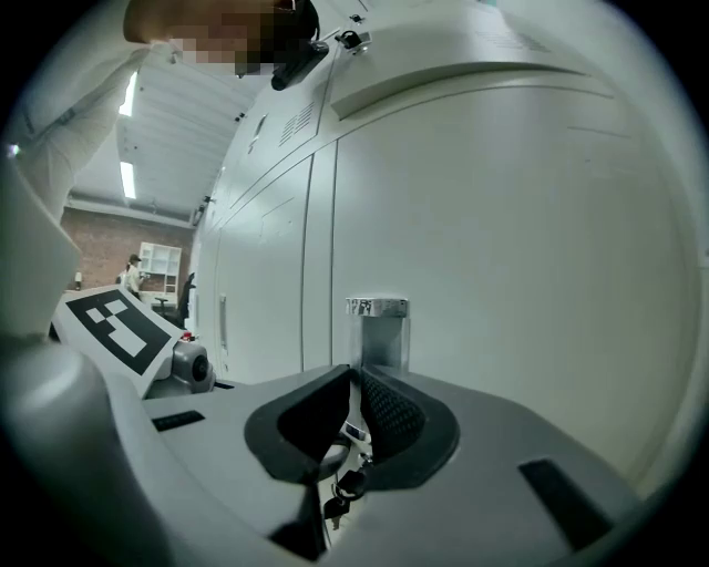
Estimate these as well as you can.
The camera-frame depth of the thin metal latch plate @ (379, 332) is 10.9 centimetres.
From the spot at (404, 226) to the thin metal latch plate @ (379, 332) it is 7.0 centimetres.
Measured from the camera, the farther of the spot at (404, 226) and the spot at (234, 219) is the spot at (234, 219).
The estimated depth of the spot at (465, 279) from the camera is 7.7 centimetres.
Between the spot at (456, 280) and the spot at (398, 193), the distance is 6.5 centimetres.
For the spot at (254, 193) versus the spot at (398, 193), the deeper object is the spot at (254, 193).
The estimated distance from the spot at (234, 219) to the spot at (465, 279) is 36.0 centimetres.
